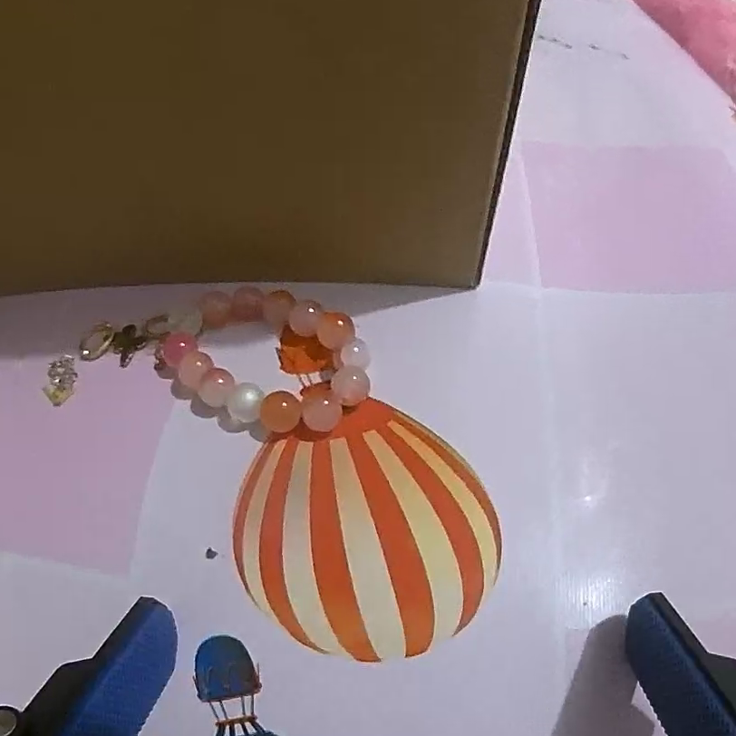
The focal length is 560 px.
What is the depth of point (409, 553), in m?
0.120
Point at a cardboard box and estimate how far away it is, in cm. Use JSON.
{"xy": [271, 83], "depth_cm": 9.9}
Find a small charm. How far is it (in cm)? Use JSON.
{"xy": [60, 386], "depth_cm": 13.8}
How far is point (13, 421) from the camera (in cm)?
13.2
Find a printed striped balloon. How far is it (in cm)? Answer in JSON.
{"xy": [367, 534], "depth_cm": 12.1}
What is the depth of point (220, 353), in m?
0.145
